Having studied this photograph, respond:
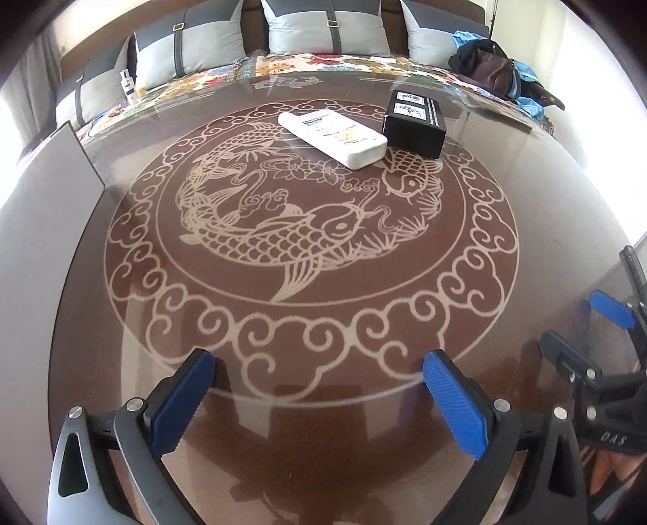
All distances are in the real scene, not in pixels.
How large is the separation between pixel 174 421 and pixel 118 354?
0.082m

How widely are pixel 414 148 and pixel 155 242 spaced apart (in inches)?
9.06

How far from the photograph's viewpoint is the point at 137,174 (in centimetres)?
19.9

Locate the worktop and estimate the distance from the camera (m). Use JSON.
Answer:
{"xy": [526, 226], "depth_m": 0.159}

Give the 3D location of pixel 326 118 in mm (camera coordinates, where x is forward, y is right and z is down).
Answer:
(199, 10, -152)

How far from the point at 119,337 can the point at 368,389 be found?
148mm

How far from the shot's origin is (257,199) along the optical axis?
16.7cm

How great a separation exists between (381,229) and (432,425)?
11.8cm

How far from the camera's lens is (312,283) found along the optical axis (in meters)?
0.134

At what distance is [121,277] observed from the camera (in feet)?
0.449

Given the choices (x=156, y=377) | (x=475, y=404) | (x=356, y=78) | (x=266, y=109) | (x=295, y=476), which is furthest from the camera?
(x=356, y=78)

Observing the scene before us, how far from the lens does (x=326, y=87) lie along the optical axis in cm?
29.6

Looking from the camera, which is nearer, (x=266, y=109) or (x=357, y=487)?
(x=357, y=487)

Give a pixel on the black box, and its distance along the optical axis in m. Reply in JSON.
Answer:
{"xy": [415, 122], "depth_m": 0.172}

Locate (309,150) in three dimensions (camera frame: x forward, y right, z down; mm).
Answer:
(197, -6, -113)

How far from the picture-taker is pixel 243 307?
0.416 feet

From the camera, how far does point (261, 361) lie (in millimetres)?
113

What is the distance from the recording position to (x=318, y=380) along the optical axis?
109 millimetres

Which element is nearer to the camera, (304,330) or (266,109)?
(304,330)
